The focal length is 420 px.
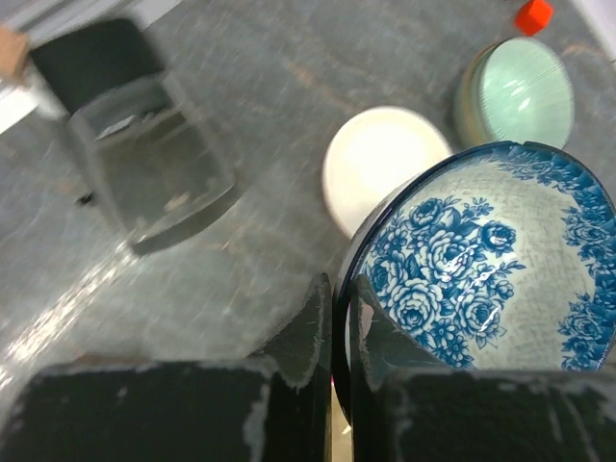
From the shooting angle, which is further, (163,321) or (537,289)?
(163,321)

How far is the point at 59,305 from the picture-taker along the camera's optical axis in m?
0.315

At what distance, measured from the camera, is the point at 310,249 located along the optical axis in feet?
1.199

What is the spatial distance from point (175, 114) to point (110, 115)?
2.2 centimetres

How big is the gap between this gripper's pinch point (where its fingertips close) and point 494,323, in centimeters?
7.8

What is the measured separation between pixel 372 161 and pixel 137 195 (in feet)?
0.591

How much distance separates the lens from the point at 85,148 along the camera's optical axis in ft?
0.504

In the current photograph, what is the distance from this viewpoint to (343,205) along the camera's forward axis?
0.317 metres

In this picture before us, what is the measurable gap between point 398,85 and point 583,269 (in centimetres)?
28.7

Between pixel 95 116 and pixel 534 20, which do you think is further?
pixel 534 20

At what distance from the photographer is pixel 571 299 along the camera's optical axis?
0.528 ft

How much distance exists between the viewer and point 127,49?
145mm

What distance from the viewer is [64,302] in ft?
1.038

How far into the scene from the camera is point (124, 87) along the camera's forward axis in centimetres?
14.4

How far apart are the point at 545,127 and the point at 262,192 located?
26.3cm

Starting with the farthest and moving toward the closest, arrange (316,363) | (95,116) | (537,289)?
(537,289) → (95,116) → (316,363)

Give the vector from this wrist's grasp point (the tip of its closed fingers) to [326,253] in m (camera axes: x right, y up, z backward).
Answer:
(0.005, -0.001, -0.221)

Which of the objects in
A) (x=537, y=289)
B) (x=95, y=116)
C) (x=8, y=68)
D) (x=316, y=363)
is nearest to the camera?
(x=316, y=363)

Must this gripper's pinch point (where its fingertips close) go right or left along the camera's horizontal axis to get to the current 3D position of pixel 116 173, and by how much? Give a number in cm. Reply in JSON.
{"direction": "left", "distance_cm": 9.0}

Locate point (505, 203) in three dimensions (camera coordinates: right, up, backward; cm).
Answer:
(8.0, 1.1, -16.0)

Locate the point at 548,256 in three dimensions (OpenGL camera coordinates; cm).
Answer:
(10.1, -1.1, -16.5)

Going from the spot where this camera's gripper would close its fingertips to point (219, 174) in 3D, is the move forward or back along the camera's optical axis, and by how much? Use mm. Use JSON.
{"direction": "forward", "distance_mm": 118}

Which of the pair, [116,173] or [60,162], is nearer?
[116,173]

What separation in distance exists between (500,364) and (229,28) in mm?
328

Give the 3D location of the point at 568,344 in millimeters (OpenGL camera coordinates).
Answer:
(107, -47, -160)

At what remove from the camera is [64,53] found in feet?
0.470
